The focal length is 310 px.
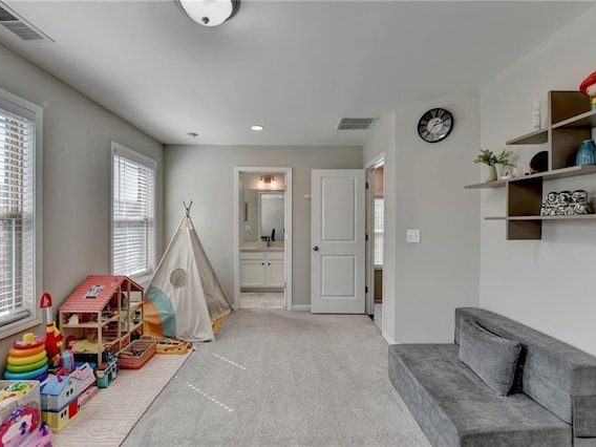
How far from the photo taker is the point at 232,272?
15.1 feet

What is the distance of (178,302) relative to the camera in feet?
11.3

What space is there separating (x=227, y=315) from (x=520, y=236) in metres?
3.47

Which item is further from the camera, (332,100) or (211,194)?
(211,194)

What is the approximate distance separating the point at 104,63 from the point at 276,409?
2782 millimetres

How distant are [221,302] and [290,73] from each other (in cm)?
314

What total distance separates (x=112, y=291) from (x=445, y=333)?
3109 mm

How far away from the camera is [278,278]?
18.5 ft

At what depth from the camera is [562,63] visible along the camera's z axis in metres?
1.97

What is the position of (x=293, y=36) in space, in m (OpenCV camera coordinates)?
(-0.03, -1.17, 1.91)

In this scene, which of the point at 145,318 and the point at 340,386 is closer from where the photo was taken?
the point at 340,386

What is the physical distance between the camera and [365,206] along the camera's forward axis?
4.43 m

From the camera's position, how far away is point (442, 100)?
2.98 meters

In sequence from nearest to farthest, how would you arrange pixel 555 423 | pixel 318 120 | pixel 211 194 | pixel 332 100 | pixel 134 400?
pixel 555 423 → pixel 134 400 → pixel 332 100 → pixel 318 120 → pixel 211 194

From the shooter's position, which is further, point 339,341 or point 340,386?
point 339,341

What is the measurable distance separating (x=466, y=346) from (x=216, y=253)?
3.44 metres

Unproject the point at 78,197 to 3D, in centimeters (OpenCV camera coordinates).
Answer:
(-198, -23, 268)

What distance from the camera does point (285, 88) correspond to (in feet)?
8.76

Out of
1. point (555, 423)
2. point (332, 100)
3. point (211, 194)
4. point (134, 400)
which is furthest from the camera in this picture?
point (211, 194)

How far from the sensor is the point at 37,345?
1999 mm

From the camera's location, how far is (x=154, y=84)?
2.54m

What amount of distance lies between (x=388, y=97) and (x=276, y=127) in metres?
1.42

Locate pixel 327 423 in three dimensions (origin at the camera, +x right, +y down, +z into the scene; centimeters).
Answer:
(19, 131, 202)
